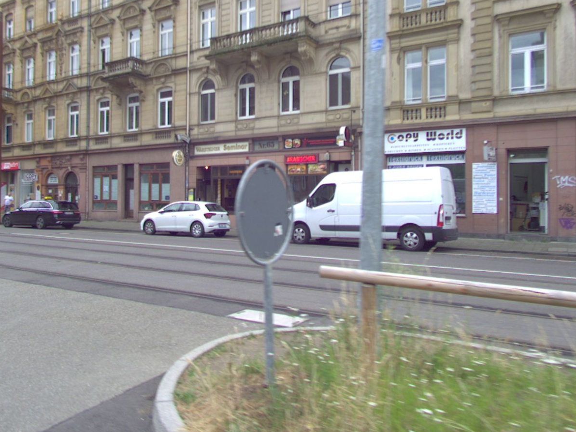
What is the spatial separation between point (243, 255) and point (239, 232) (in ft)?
31.6

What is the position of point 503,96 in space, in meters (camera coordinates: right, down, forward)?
(7.60, -4.17, 17.97)

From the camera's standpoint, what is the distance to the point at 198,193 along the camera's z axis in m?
24.6

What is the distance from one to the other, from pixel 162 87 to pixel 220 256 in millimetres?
17062

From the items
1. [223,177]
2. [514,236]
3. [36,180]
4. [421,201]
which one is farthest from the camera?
[36,180]

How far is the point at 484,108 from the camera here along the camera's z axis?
18171mm

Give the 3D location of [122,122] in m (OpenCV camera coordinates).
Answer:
(-9.71, -5.30, 27.22)

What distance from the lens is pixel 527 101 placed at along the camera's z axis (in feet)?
58.0

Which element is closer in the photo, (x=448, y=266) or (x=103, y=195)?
(x=448, y=266)

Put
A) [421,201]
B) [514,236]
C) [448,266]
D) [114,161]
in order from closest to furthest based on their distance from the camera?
[448,266]
[421,201]
[514,236]
[114,161]

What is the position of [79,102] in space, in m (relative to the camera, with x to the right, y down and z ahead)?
(-13.25, -7.00, 28.94)

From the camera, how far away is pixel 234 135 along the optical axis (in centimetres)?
2329

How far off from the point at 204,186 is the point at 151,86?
21.3 feet

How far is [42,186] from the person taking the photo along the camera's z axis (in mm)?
30885

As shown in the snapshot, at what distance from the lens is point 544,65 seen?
17437mm

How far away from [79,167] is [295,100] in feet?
47.7

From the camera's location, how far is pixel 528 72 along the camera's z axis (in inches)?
700

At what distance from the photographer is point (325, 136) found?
2128cm

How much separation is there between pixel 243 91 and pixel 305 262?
14997 millimetres

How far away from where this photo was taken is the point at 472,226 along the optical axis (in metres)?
18.5

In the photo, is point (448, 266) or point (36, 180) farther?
point (36, 180)

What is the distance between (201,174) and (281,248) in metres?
11.7

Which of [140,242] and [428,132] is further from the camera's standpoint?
[428,132]
